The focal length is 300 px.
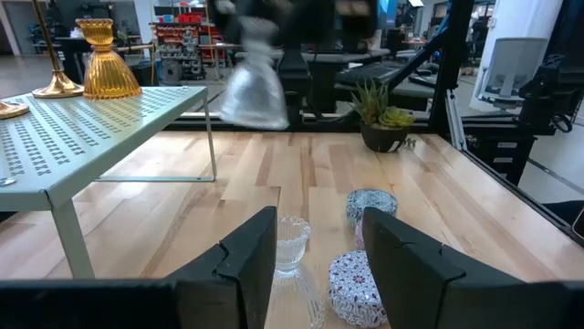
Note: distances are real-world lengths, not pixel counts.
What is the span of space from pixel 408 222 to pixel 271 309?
22.6cm

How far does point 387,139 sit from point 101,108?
0.472m

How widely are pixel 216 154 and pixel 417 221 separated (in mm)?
381

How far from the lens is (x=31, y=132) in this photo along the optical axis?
24.9 centimetres

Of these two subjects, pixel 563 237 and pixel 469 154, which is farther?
pixel 469 154

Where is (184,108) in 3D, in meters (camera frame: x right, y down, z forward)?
(-0.120, -0.065, 0.324)

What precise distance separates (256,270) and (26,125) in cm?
31.3

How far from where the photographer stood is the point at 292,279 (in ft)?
0.971

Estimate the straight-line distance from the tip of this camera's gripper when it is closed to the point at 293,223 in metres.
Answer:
0.156

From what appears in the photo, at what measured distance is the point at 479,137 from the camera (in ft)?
2.306

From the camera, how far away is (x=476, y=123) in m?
0.702

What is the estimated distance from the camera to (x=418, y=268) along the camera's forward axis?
68 mm

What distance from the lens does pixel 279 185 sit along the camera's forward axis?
47.7cm

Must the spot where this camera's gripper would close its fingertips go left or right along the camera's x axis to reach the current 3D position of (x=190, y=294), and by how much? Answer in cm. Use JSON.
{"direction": "left", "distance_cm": 2.4}

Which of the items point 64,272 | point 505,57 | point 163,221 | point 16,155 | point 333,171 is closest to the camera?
point 16,155

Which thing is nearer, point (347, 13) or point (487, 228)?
point (347, 13)

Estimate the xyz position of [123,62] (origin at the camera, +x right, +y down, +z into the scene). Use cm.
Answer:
(-23.0, -14.1, 39.4)

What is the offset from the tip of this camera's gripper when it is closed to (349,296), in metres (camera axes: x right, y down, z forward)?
(0.035, 0.088, 0.136)

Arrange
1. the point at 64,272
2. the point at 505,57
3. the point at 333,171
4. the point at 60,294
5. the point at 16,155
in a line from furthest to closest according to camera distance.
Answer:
the point at 505,57
the point at 333,171
the point at 64,272
the point at 16,155
the point at 60,294

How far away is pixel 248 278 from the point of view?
0.065m

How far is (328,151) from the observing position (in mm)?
624

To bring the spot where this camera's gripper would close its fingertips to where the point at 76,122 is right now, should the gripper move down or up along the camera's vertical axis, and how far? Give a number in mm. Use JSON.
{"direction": "up", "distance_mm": 61}

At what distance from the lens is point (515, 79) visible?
3.022 meters

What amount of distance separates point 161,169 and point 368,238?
0.483m

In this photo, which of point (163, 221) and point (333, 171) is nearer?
point (163, 221)

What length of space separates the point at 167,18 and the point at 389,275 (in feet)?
13.544

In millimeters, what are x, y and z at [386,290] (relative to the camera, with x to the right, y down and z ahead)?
(27, 36, 86)
